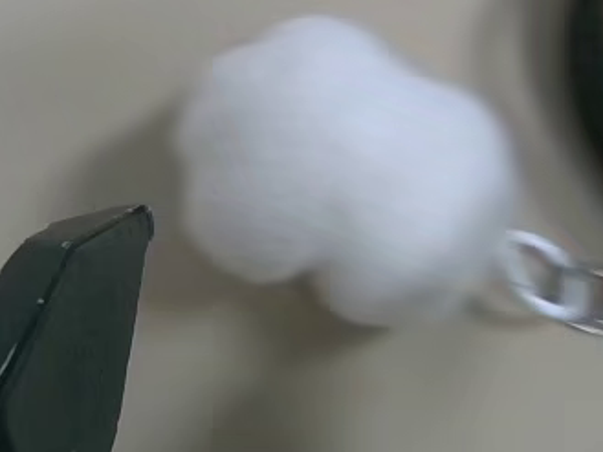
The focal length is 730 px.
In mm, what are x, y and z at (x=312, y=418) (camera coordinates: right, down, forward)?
(2, 33, 128)

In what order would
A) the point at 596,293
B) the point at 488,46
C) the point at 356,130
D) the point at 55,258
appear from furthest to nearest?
the point at 488,46
the point at 596,293
the point at 356,130
the point at 55,258

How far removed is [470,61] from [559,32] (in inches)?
1.23

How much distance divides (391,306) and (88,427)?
0.196 feet

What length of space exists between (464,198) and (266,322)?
43 millimetres

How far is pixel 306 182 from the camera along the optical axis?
0.117 m

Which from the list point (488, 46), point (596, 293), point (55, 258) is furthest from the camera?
point (488, 46)

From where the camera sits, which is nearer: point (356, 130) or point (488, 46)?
point (356, 130)

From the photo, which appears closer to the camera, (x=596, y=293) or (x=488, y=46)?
(x=596, y=293)

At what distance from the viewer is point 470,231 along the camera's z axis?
0.125 m

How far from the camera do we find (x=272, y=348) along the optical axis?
0.134 m

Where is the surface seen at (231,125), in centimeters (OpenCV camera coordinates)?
(-1.2, -1.7, 12.0)

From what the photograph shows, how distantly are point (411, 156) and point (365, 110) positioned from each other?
0.036 ft

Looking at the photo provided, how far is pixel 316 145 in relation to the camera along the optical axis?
11.7 centimetres

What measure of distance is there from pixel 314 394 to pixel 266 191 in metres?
0.039

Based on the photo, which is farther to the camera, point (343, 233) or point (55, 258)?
point (343, 233)

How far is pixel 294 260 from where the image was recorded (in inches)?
4.83

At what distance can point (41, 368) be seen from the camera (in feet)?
0.224

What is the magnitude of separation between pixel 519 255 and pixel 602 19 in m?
0.067

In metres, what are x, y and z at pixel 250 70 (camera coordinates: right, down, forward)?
(-0.009, -0.027, 0.123)

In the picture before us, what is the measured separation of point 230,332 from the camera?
0.134 meters

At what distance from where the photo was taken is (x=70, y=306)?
0.245 ft

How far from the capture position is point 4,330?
6.7 centimetres
